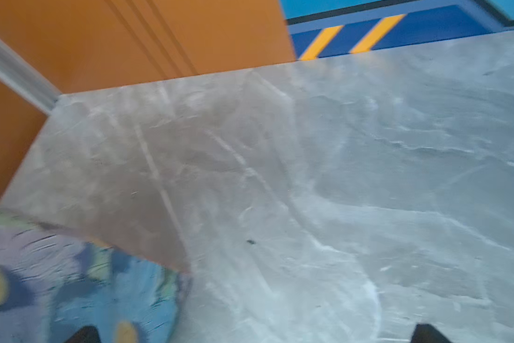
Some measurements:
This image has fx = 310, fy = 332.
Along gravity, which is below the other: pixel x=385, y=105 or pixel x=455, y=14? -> pixel x=385, y=105
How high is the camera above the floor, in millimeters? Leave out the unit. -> 363
